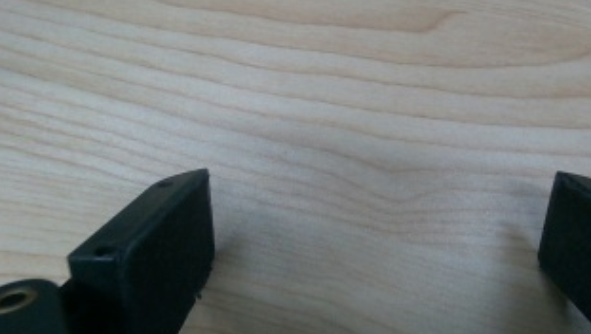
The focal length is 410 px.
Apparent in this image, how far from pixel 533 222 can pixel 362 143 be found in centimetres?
5.0

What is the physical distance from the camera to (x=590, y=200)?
71mm

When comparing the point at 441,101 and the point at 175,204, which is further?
the point at 441,101

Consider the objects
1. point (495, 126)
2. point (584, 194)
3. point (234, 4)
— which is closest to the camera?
point (584, 194)

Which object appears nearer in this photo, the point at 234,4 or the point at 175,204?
the point at 175,204

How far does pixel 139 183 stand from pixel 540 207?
0.11 meters

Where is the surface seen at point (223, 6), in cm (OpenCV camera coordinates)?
(-2.5, -5.6, 14.7)

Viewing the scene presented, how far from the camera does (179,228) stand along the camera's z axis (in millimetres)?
76

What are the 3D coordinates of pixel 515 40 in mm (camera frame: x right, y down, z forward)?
(72, -42, 129)

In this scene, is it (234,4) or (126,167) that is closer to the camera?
(126,167)

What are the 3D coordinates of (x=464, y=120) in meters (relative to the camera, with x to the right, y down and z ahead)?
(0.049, -0.014, 0.116)

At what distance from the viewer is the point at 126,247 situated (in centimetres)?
6.3

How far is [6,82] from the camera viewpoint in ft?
0.46

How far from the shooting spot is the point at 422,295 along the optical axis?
95mm

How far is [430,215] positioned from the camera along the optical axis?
0.340 feet

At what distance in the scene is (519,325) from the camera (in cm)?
8.9

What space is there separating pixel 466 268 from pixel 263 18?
10.3 cm

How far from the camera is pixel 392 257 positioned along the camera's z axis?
3.92 inches

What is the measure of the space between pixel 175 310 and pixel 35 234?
5.9 cm

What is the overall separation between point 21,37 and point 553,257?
0.17 metres

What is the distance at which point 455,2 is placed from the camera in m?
0.14

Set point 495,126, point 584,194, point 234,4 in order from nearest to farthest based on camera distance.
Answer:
point 584,194 → point 495,126 → point 234,4
